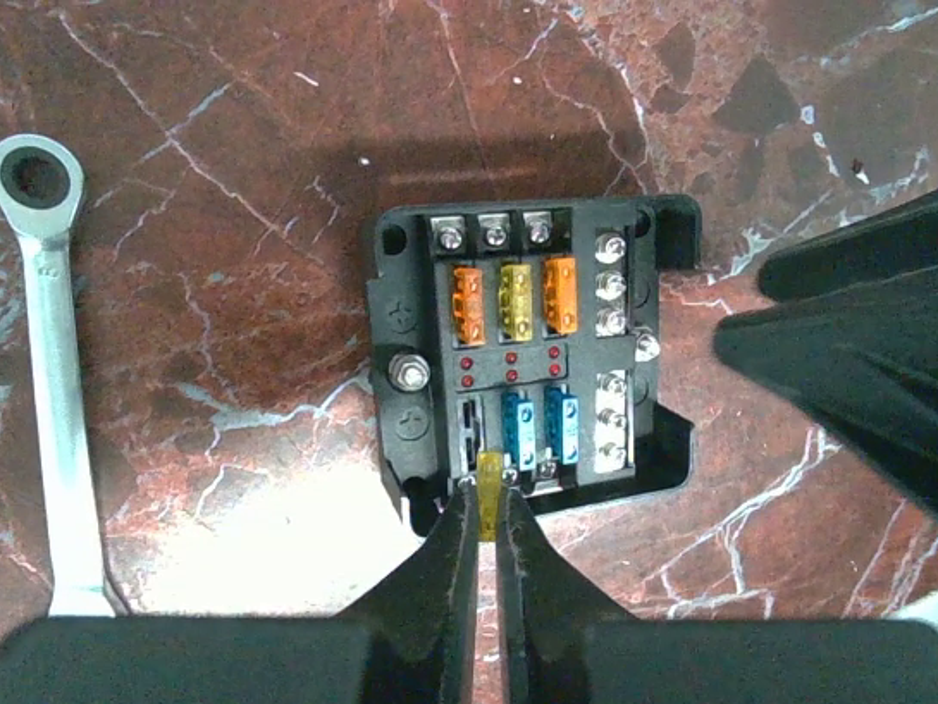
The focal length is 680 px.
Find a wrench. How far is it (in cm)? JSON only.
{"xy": [35, 179], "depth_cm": 15.4}
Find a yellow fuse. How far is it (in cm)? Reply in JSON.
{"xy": [517, 322], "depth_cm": 17.3}
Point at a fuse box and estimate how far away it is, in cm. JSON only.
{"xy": [517, 357], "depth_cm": 17.8}
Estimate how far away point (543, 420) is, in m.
0.187
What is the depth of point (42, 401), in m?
0.161
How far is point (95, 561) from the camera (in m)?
0.175
